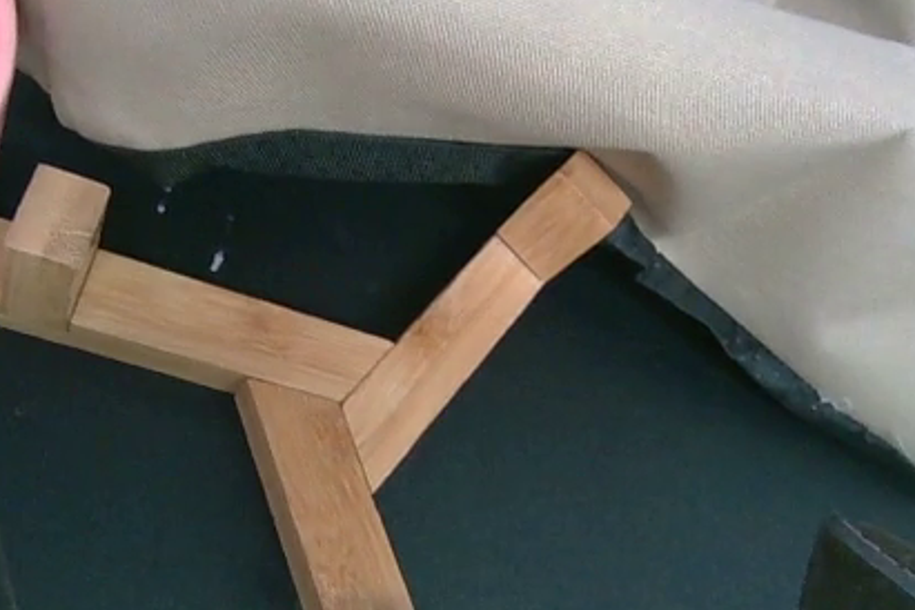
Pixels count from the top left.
[request] Select right or left: which side of the wooden stand @ x=337, y=401 is the gripper on in the image?
(1) right
(2) left
[reply] 1
[request] Does moving the gripper forward 200 millimetres result in the fingertips passing the wooden stand @ x=337, y=401?
(1) No
(2) Yes
[reply] 2
